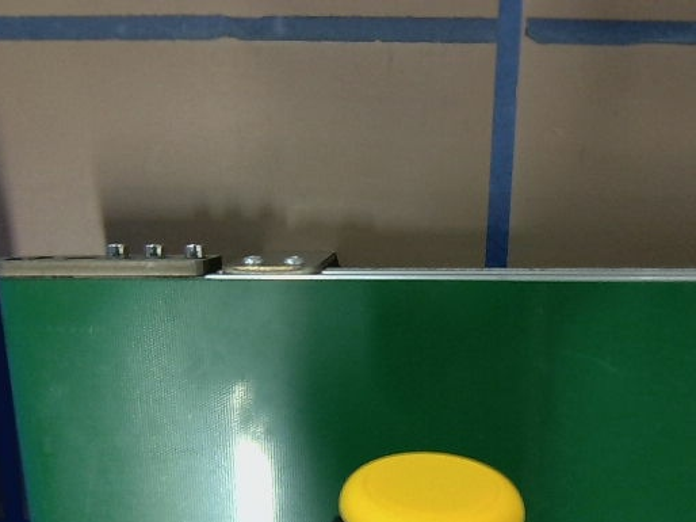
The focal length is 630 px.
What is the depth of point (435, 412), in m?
0.23
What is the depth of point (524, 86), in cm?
26.9
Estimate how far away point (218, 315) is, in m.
0.22
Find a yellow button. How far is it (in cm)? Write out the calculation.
Position in the image: (423, 505)
Opposite edges: (340, 509), (524, 509)
Apparent size = 524 - 340 = 184 px
True size ~ 3.9 cm
Distance = focal length * true size / apparent size = 630 * 3.9 / 184 = 13.4 cm
